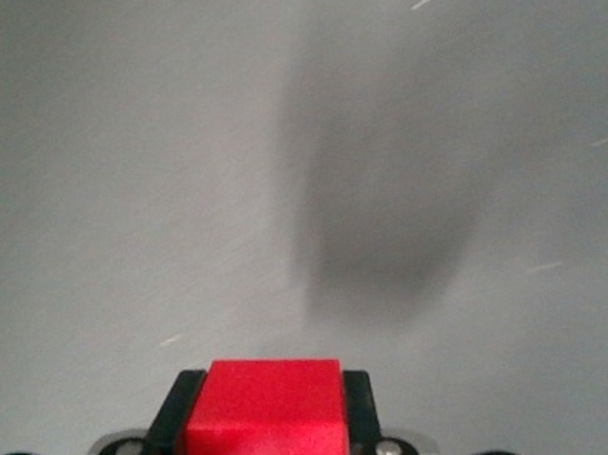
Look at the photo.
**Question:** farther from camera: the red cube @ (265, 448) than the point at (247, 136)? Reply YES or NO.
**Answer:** NO

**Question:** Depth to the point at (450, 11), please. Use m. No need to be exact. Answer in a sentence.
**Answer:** From the viewpoint of this photo, the point at (450, 11) is 0.18 m away.

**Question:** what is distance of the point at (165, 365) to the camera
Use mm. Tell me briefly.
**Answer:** The depth of the point at (165, 365) is 229 mm.

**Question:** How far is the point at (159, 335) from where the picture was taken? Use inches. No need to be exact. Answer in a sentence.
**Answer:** The range from the camera to the point at (159, 335) is 9 in.

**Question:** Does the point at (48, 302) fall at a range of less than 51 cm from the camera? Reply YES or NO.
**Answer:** YES

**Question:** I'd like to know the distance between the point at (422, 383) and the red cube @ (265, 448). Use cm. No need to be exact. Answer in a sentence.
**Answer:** The actual distance between the point at (422, 383) and the red cube @ (265, 448) is close to 10 cm.

